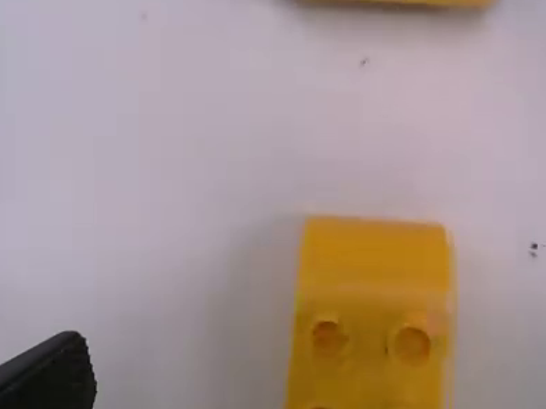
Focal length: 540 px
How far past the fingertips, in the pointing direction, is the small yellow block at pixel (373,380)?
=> about 5 mm
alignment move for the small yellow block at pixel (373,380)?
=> right by 4 mm, down by 11 mm
